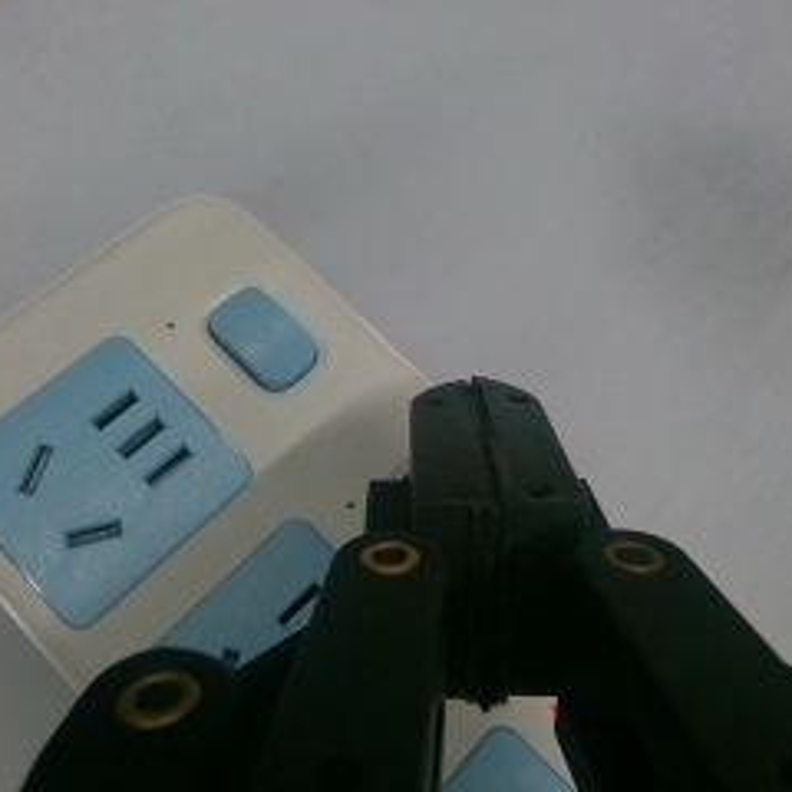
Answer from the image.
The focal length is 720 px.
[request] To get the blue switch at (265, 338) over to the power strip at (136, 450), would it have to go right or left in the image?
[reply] Left.
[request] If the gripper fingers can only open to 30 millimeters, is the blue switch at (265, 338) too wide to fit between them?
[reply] No.
